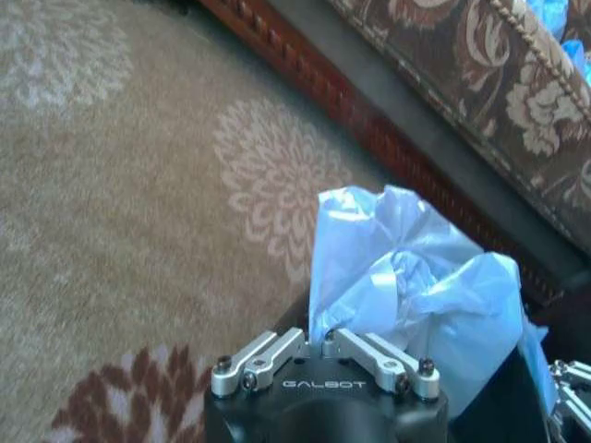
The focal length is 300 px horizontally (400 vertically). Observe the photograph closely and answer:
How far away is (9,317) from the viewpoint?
0.962 ft

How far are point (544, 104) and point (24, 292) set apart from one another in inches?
37.34

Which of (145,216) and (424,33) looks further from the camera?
(424,33)

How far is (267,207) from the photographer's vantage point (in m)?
0.602

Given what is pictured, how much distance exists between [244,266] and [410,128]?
54.6cm

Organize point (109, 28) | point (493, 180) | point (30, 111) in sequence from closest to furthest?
point (30, 111), point (109, 28), point (493, 180)

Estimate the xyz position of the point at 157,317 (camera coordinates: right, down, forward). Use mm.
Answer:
(-181, 88, 378)

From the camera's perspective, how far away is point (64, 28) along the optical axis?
0.515 metres

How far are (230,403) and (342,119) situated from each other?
729 mm

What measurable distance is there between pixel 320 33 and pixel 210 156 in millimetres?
348

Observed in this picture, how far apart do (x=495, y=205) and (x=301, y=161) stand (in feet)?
1.984

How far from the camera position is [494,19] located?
0.603 m

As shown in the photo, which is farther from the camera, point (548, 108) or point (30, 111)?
point (548, 108)

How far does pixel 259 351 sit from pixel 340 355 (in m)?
0.042

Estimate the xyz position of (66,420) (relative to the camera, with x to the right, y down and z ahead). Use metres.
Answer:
(-0.222, 0.140, 0.282)

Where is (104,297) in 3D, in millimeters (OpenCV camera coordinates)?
(-231, 65, 352)

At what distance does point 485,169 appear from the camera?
837 mm

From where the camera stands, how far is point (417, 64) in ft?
2.076

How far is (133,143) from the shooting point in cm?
48.3

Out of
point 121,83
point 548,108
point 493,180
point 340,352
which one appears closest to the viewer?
point 340,352

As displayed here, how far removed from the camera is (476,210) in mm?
916

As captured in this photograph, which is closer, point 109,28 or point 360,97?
point 109,28

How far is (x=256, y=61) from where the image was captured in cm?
88.1
